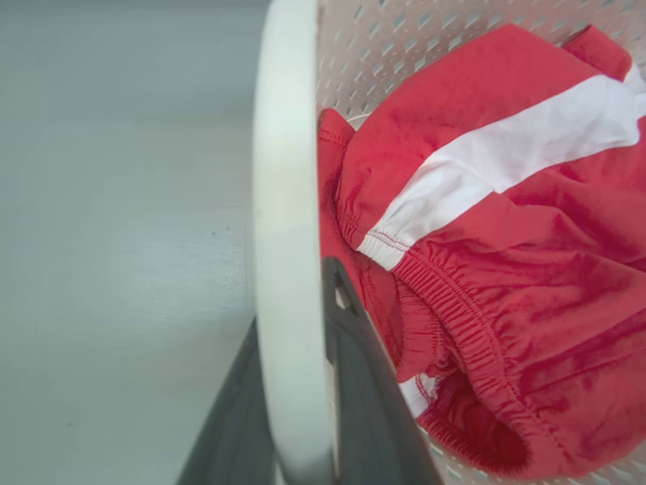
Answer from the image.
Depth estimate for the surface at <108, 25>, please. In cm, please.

21.7 cm

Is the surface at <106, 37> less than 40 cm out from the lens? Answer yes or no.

yes

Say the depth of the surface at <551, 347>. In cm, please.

13.5 cm

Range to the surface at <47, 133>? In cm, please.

20.1 cm

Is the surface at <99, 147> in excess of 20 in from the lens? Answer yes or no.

no

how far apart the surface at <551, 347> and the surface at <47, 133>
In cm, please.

30.3 cm

